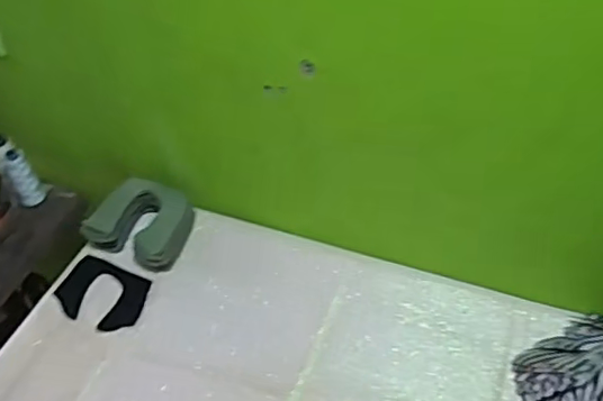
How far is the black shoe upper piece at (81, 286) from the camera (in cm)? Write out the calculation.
Edges: (64, 279), (141, 313)
Actual size: about 13.5 cm
Apparent size = sqrt((141 - 64)^2 + (313 - 279)^2) = 84 px
Focal length: about 630 px
Distance from the camera = focal length * actual size / apparent size = 630 * 13.5 / 84 = 101.2 cm
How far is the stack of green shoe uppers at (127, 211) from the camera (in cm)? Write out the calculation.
Edges: (85, 219), (177, 258)
Actual size: about 17.0 cm
Apparent size = sqrt((177 - 85)^2 + (258 - 219)^2) = 100 px
Distance from the camera = focal length * actual size / apparent size = 630 * 17.0 / 100 = 107.1 cm
